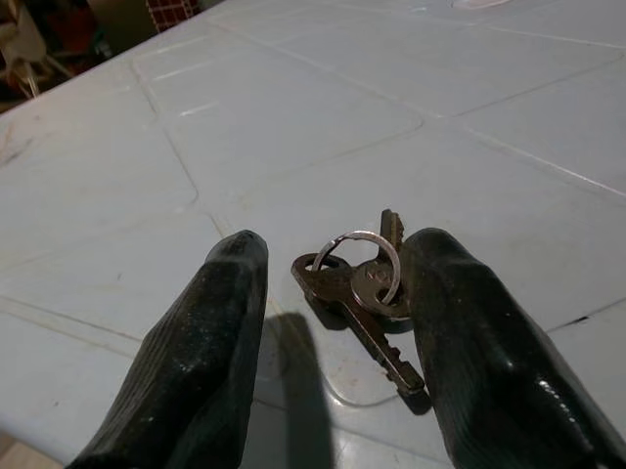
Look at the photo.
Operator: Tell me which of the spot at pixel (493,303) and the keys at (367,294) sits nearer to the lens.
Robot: The spot at pixel (493,303).
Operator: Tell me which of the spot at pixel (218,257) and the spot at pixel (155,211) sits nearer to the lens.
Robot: The spot at pixel (218,257).
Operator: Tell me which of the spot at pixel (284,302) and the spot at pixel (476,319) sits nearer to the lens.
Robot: The spot at pixel (476,319).
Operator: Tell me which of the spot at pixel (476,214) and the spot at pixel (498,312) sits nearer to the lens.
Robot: The spot at pixel (498,312).
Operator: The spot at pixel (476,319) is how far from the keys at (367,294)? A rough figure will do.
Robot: 0.04 m.
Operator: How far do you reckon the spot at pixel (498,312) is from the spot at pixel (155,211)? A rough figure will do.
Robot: 0.15 m.
